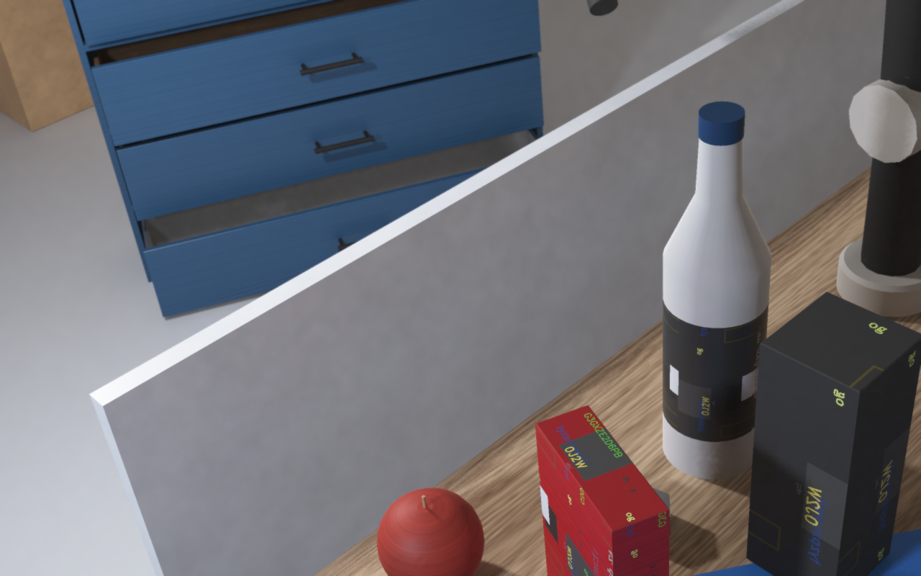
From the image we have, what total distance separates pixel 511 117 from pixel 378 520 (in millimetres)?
1368

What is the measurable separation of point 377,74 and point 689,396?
4.883 ft

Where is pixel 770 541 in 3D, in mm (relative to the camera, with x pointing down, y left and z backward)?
(177, -217, -842)

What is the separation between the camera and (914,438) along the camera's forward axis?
95.6 cm

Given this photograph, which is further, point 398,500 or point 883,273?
point 883,273

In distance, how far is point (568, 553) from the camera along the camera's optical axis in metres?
0.774

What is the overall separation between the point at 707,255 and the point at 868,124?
262mm

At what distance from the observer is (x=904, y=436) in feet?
2.597

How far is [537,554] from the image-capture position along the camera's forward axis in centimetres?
89.7

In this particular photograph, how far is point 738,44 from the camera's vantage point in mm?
1309

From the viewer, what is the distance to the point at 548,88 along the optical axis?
298.2cm

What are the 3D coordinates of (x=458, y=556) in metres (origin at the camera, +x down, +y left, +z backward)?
(0.186, 0.001, -0.837)

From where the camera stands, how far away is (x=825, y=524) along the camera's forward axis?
0.790 metres

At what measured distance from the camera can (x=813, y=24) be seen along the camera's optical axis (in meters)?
1.400

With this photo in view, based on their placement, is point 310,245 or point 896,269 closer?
point 896,269

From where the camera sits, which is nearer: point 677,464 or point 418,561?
point 418,561

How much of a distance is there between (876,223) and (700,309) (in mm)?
289
